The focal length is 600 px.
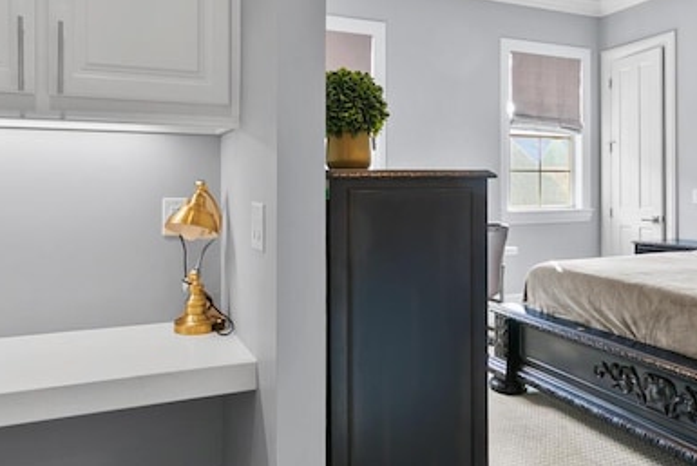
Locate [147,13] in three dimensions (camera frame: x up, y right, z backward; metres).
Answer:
(0.59, -0.54, -1.63)

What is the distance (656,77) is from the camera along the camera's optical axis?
507 centimetres

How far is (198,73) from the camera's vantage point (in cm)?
169

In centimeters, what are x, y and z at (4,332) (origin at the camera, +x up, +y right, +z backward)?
(-29, -103, -189)

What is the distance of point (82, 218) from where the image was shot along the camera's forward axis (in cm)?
195

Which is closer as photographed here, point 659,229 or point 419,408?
point 419,408

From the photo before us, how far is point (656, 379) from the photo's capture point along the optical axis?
2543 millimetres

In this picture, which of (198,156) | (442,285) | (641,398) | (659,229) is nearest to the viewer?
(442,285)

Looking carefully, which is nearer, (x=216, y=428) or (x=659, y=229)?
(x=216, y=428)

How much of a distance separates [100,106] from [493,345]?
2.80m

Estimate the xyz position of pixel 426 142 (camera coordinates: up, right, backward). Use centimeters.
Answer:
(77, 67, -505)

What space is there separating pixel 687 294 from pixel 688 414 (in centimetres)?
48

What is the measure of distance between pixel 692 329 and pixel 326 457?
5.51 feet

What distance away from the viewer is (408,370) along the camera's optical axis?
166cm

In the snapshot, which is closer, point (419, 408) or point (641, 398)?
point (419, 408)

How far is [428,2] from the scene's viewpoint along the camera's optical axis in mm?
4980

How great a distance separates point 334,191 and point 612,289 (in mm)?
1878

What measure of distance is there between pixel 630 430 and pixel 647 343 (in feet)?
1.28

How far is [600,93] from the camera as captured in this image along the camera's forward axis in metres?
5.71

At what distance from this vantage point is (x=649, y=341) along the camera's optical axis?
2.62 metres

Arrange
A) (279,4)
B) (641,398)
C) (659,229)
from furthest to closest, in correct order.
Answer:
(659,229) → (641,398) → (279,4)

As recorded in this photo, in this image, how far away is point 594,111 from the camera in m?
5.72

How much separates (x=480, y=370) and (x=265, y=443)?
0.64 metres
